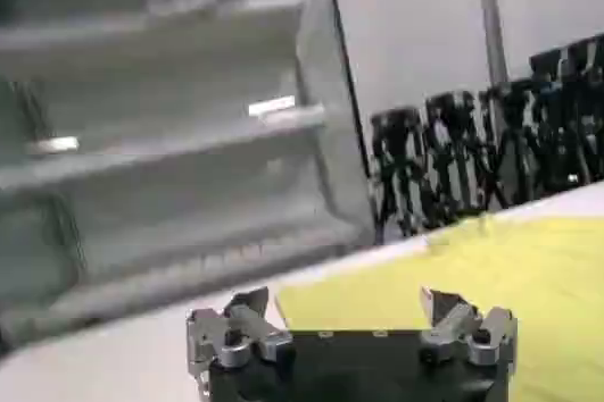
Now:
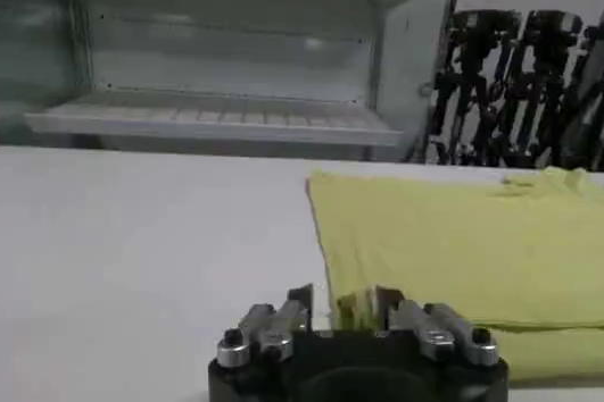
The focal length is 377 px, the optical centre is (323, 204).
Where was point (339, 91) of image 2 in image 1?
[299, 205]
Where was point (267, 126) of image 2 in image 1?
[244, 257]
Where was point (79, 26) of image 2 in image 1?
[66, 224]
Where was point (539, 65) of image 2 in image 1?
[452, 132]
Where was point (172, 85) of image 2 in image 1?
[155, 247]
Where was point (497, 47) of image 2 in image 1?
[409, 133]
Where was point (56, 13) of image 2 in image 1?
[46, 220]
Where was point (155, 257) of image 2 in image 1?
[167, 392]
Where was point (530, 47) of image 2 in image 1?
[438, 122]
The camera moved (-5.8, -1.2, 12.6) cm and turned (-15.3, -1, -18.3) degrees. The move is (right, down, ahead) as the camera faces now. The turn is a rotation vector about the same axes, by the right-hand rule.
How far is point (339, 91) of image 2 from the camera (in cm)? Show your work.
In image 1: (299, 205)
Lens distortion: small
With the camera's turn undone = (299, 205) rotated by (15.3, 1, 18.3) degrees = (322, 97)
Shift in x = 322 - 339 = -17 px
Pixels from centre = 322 - 323 = -1 px
Depth = (focal length · move right - pixels from centre · move ahead) / shift = (377 · (-5.8) - (-1) · 12.6) / (-17) = (-2186.6 - (-12.6)) / (-17) = -2174 / (-17) = 127.9 cm
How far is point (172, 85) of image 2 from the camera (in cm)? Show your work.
In image 1: (155, 247)
Lens distortion: small
With the camera's turn undone = (155, 247) rotated by (15.3, 1, 18.3) degrees = (170, 92)
Shift in y = 92 - 85 = 7 px, too small to triangulate
Depth by eye ≈ 119.4 cm
